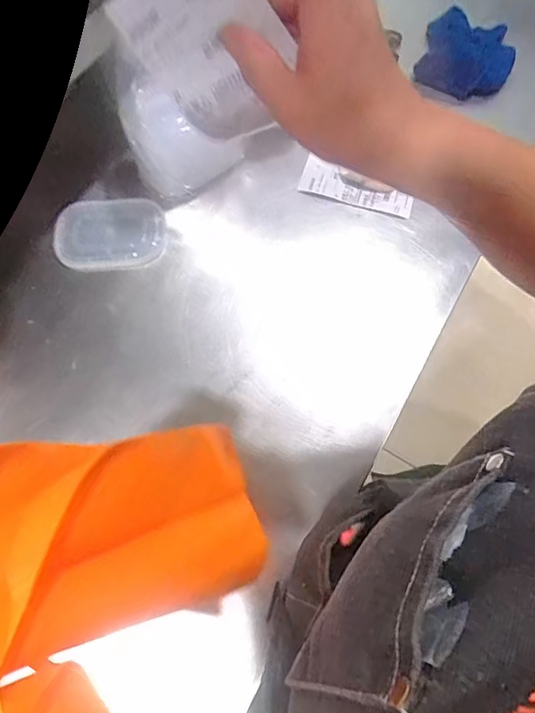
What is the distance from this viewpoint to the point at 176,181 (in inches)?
24.60

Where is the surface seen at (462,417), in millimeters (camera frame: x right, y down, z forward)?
(494, 155, 1253)

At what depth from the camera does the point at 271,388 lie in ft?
1.859

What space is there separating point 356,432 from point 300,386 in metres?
0.082

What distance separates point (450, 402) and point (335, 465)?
821 millimetres

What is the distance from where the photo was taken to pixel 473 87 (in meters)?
0.714

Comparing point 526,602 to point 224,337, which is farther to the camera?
point 224,337

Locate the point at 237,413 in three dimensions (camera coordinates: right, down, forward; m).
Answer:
(-0.035, 0.063, 0.555)

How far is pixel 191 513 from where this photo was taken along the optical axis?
1.143ft

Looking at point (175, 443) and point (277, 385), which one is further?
point (277, 385)

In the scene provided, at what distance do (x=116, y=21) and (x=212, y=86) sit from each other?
0.192ft

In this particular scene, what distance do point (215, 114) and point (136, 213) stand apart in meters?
0.373

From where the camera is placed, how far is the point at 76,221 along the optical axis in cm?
62.4

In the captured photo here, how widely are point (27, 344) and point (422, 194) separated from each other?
0.490m

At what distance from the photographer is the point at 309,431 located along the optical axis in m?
0.551

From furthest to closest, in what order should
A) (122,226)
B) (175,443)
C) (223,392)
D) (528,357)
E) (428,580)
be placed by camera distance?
1. (528,357)
2. (122,226)
3. (223,392)
4. (175,443)
5. (428,580)

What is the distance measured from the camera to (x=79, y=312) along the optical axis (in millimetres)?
598

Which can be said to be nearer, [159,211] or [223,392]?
[223,392]

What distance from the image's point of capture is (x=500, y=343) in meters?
1.187

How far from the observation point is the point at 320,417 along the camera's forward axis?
0.556 metres

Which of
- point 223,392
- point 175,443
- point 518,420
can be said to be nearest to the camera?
point 518,420

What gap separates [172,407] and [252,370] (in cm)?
10.0

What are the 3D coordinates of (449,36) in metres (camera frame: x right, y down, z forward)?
(0.258, -0.456, 0.682)
